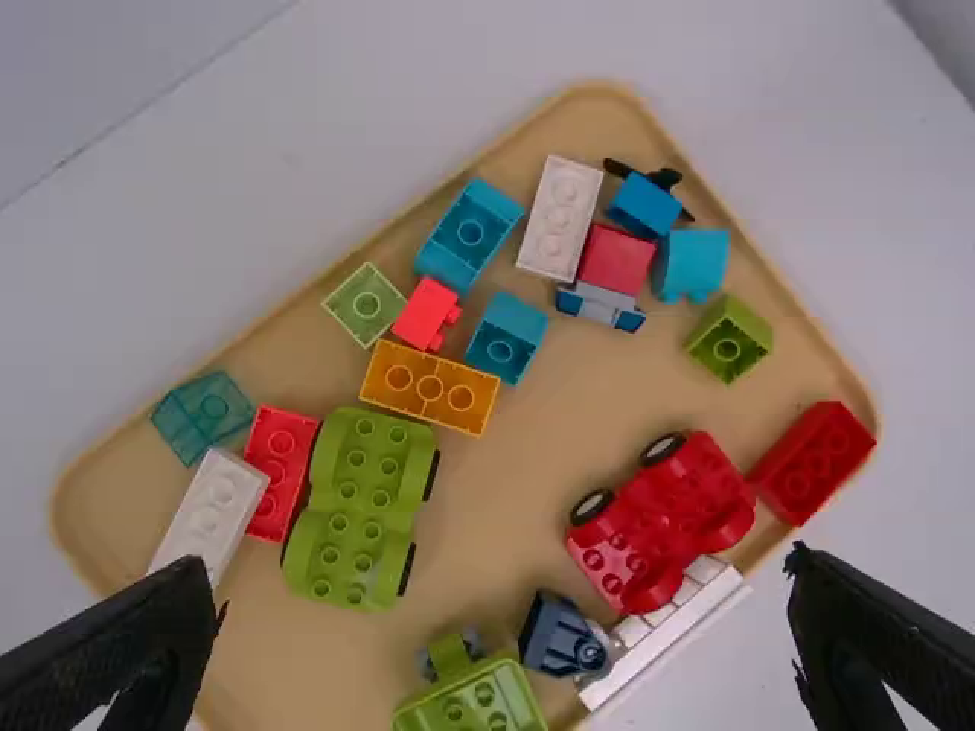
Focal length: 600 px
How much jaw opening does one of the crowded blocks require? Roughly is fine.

3 cm.

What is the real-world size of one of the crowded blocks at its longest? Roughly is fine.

7 cm.

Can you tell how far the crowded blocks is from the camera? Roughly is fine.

30 cm.

